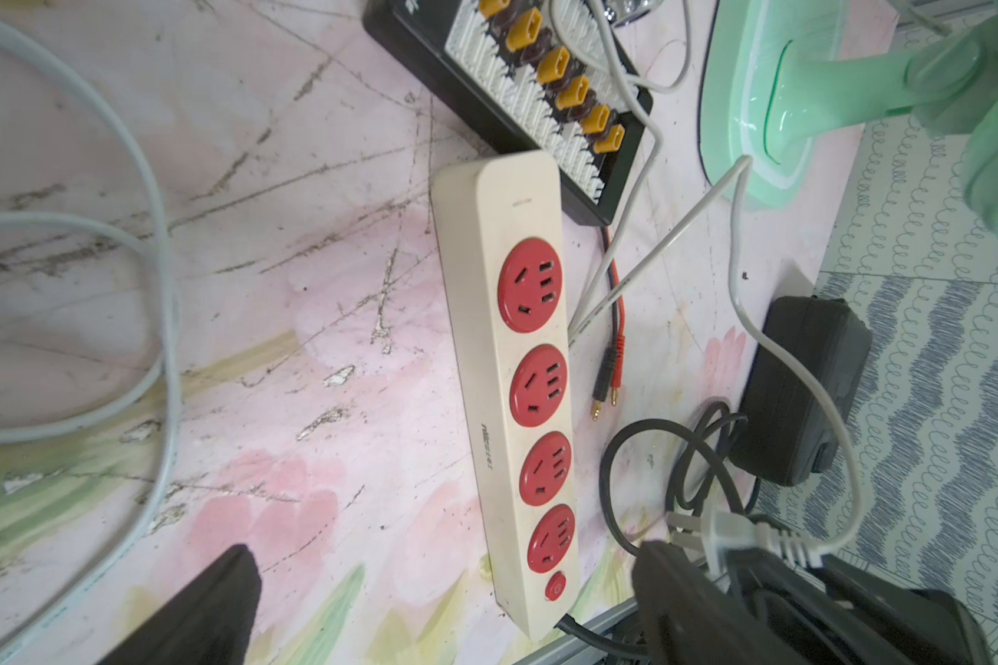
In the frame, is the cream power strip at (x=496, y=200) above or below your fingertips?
In the frame, the cream power strip at (x=496, y=200) is above the fingertips.
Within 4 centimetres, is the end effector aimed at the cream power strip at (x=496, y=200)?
No.
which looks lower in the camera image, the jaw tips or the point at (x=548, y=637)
The point at (x=548, y=637) is lower in the camera image.
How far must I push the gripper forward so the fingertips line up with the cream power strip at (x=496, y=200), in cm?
Projected onto the approach axis, the distance from the fingertips to the cream power strip at (x=496, y=200) comes to 9.0 centimetres.
